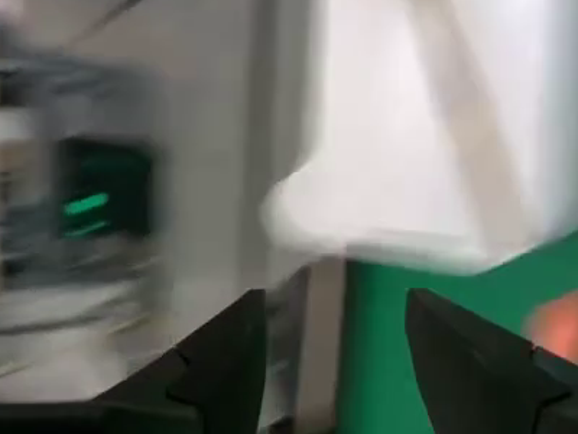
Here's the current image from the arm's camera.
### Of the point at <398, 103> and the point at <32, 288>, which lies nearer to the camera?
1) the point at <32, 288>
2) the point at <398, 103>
2

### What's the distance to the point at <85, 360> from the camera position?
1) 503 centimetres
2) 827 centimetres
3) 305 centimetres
3

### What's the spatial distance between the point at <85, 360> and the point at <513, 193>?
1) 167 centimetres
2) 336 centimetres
2

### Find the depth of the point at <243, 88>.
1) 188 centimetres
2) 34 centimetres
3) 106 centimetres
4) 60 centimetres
1

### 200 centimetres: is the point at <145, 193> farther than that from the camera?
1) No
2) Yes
2

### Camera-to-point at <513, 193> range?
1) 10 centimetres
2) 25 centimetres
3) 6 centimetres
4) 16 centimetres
4

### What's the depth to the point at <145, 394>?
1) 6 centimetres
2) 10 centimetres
1

